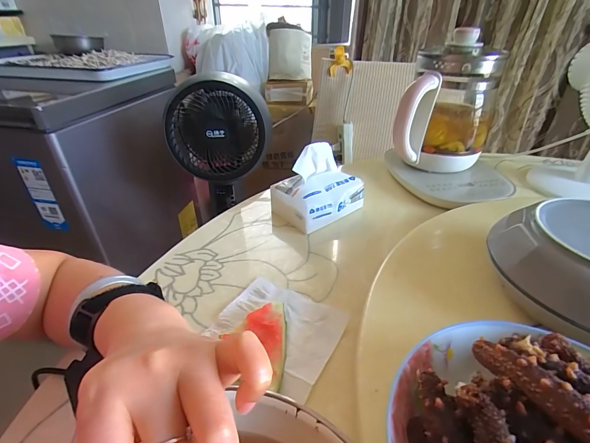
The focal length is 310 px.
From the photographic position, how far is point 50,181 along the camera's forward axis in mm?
686

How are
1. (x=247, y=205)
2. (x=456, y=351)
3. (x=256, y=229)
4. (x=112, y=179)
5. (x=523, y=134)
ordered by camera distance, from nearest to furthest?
(x=456, y=351), (x=256, y=229), (x=247, y=205), (x=112, y=179), (x=523, y=134)

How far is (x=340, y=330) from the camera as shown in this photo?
333 millimetres

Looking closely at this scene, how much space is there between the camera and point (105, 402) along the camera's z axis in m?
0.131

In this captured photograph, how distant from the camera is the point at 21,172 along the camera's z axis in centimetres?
68.2

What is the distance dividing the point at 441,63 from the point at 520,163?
34.4 centimetres

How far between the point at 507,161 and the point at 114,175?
1.124 meters

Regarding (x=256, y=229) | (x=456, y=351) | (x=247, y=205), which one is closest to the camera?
(x=456, y=351)

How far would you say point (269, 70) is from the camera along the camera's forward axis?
110.7cm

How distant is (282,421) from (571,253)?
0.263 metres

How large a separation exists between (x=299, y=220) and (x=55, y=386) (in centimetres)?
33.3

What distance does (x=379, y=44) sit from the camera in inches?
47.35

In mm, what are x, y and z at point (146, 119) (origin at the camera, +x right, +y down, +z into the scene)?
(-448, -306, 944)

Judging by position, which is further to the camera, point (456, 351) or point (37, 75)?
point (37, 75)

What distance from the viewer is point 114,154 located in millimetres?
983

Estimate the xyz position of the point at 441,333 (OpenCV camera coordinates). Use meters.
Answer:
(0.113, 0.086, 0.242)

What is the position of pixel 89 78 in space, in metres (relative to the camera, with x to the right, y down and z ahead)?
(-0.509, -0.354, 0.777)

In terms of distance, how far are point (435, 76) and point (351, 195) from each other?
0.770ft

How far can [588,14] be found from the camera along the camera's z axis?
1006 millimetres

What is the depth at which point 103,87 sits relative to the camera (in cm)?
77.9

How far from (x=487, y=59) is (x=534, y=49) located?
2.729 feet

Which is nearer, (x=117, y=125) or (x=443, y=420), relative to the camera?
(x=443, y=420)

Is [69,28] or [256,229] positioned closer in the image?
[256,229]
